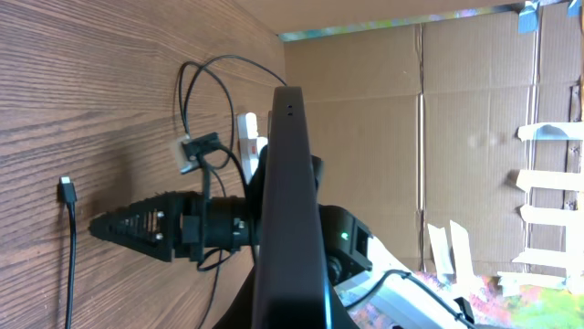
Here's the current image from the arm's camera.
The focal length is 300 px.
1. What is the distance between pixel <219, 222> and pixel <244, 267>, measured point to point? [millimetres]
406 mm
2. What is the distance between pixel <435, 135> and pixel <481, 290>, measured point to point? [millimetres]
528 mm
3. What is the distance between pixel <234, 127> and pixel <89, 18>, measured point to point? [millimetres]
354 mm
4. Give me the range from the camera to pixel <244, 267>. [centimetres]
Its depth is about 68 cm.
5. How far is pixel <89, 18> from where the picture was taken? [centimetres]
Maybe 33 cm.
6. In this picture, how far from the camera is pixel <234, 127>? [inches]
Maybe 26 in.
